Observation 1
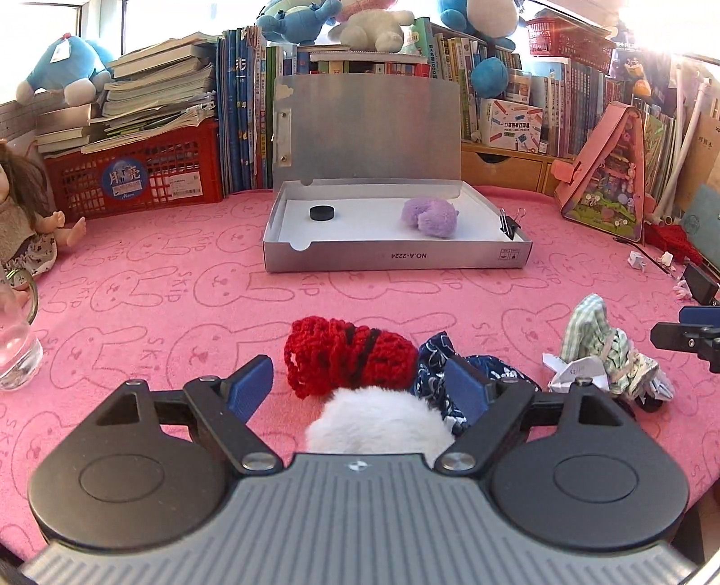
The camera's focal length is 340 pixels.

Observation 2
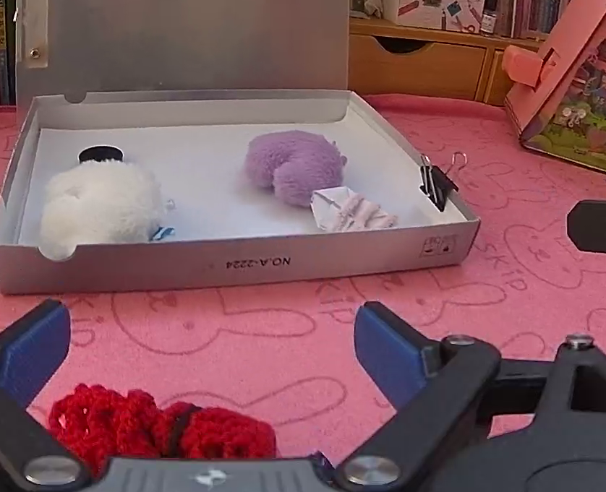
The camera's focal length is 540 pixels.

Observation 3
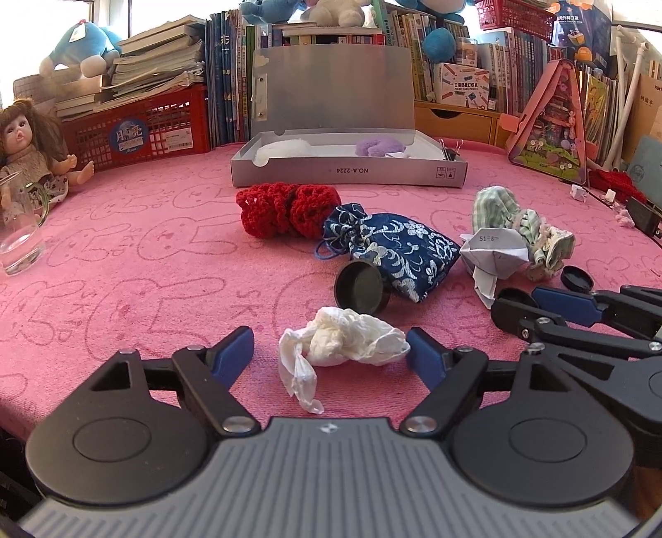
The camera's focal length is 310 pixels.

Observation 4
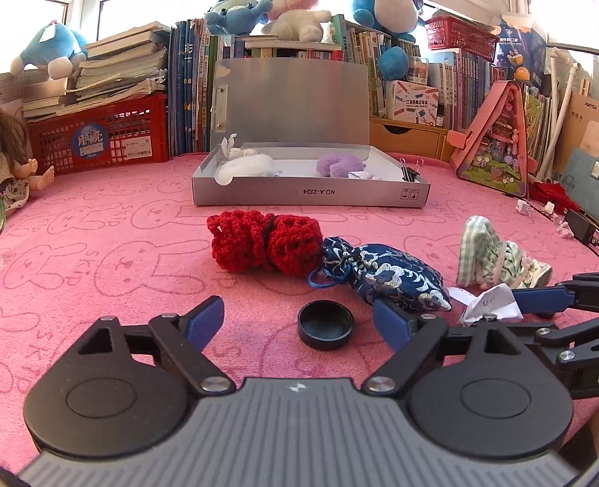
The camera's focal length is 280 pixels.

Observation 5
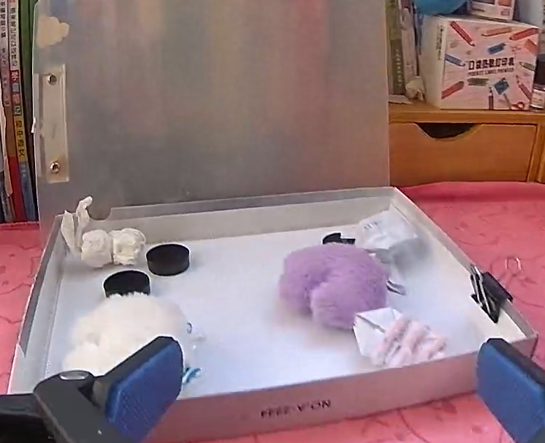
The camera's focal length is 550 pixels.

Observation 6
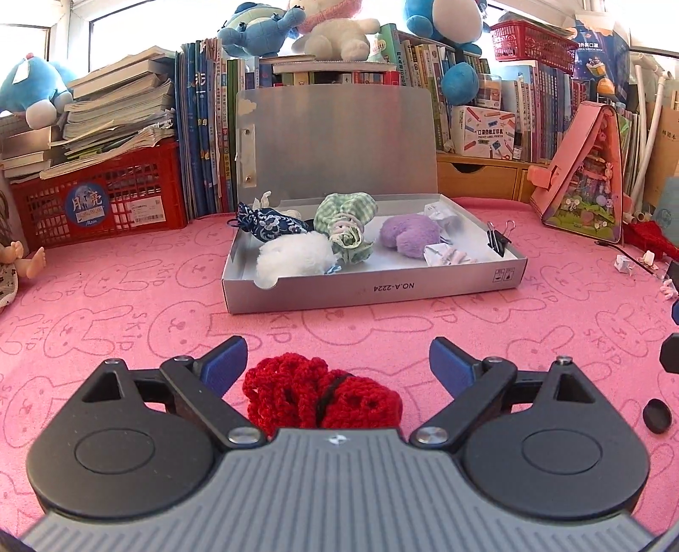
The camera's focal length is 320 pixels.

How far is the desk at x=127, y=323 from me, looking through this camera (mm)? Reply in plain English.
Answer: The estimated depth of the desk at x=127, y=323 from the camera is 246 mm.
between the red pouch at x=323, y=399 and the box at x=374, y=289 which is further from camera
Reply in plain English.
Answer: When the red pouch at x=323, y=399 and the box at x=374, y=289 are compared by camera distance, the farther is the box.
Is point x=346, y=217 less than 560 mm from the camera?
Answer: yes
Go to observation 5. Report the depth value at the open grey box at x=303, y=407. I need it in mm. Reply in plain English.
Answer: The estimated depth of the open grey box at x=303, y=407 from the camera is 269 mm.
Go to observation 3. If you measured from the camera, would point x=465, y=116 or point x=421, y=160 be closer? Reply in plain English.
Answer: Out of point x=465, y=116 and point x=421, y=160, closest to the camera is point x=421, y=160.
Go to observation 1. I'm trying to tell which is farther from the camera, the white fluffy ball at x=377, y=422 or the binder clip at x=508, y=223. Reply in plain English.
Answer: Of the white fluffy ball at x=377, y=422 and the binder clip at x=508, y=223, the one farther from the camera is the binder clip.
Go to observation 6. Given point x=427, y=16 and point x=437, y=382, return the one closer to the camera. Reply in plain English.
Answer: Comparing point x=427, y=16 with point x=437, y=382, the nearer to the camera is point x=437, y=382.
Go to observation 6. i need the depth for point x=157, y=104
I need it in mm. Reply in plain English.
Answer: The camera sees point x=157, y=104 at a depth of 360 mm.
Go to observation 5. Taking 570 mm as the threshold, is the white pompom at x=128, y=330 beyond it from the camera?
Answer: no
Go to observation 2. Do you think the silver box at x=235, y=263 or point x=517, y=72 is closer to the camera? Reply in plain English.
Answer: Of the silver box at x=235, y=263 and point x=517, y=72, the lower depth value goes to the silver box at x=235, y=263.
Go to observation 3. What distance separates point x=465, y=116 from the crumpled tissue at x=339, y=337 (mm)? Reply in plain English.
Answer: The actual distance between point x=465, y=116 and the crumpled tissue at x=339, y=337 is close to 630 mm.
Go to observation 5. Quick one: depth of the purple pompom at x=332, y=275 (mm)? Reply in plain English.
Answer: Looking through the camera, the purple pompom at x=332, y=275 is about 356 mm away.
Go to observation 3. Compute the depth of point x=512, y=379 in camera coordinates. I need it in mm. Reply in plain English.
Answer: Along the camera's viewing axis, point x=512, y=379 is 82 mm out.
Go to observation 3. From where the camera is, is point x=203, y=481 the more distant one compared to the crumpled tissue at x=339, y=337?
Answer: no
